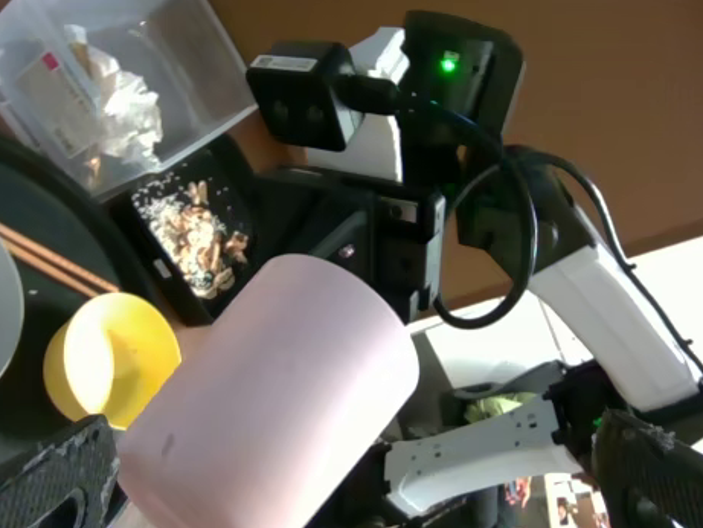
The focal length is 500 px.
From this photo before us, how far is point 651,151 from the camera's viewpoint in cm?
83.4

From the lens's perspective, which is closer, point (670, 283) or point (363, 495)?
point (363, 495)

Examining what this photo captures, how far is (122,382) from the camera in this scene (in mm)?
470

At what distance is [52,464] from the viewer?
7.7 centimetres

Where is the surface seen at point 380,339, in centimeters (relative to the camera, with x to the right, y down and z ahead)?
(0.9, 2.4, 16.0)

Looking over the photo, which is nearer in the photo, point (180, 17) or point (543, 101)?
point (180, 17)

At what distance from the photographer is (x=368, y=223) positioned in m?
0.226

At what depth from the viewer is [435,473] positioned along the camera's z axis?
507 mm

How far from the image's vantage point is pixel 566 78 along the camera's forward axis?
2.644ft

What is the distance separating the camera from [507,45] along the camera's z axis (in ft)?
0.846

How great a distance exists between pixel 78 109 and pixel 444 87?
0.348 m

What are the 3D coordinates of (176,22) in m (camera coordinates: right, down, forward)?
(-0.245, -0.338, 0.691)

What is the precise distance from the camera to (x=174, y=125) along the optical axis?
26.89 inches

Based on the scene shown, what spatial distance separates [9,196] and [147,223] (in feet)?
0.404

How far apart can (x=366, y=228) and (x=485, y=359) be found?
110.64 inches

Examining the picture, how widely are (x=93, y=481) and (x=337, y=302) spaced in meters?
0.086

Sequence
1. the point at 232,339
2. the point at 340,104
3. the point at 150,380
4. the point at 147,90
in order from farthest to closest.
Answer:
the point at 147,90 → the point at 150,380 → the point at 340,104 → the point at 232,339

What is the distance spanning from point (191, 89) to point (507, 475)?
0.656m

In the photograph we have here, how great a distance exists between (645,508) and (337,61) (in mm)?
184

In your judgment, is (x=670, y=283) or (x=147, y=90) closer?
(x=147, y=90)

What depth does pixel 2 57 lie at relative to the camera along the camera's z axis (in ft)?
1.449

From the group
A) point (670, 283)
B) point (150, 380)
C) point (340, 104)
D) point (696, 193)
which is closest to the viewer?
point (340, 104)

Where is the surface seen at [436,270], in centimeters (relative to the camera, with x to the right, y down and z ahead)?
(4.4, 0.4, 25.7)
